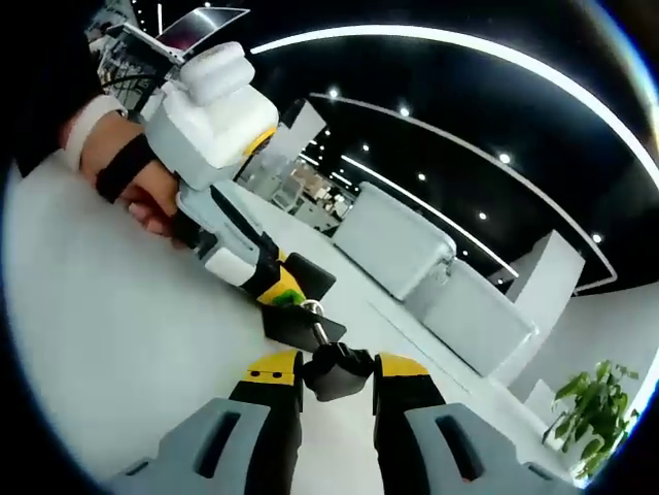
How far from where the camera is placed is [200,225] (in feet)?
0.327

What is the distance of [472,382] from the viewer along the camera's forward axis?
0.386m

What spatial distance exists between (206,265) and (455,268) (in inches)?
27.34

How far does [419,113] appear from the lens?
8.554 ft

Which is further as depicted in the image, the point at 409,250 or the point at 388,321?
the point at 409,250

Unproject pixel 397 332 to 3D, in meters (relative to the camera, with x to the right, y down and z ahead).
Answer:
(0.110, 0.160, 0.380)

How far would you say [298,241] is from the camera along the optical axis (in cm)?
47.2

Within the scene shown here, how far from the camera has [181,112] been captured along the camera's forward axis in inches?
2.45

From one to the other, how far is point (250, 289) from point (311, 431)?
9.7 centimetres

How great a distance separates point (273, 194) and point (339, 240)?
254.2cm

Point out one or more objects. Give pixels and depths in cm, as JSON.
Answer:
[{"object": "clamp", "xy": [340, 377], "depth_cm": 8.9}]

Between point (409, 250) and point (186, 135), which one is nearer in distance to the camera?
point (186, 135)

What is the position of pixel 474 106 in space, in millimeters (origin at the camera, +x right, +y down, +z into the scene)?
(1624, -1708, 1841)

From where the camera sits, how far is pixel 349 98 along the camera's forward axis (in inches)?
126.18

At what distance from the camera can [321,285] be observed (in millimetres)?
183

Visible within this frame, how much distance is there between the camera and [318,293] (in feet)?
0.607

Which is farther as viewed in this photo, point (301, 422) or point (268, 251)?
point (268, 251)
